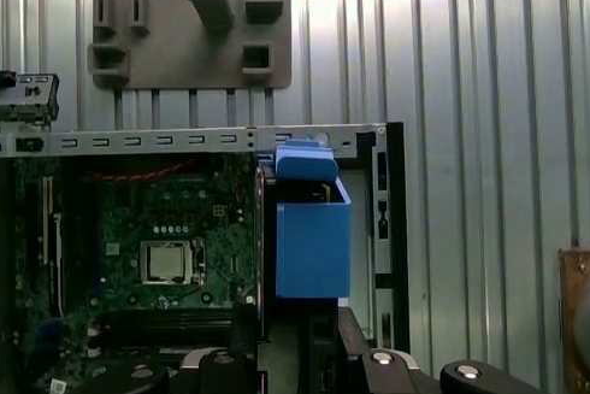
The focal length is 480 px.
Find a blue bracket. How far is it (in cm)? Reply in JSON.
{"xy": [312, 228], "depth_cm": 12.4}
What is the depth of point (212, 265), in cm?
47.7
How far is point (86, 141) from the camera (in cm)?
32.7
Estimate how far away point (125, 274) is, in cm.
47.7
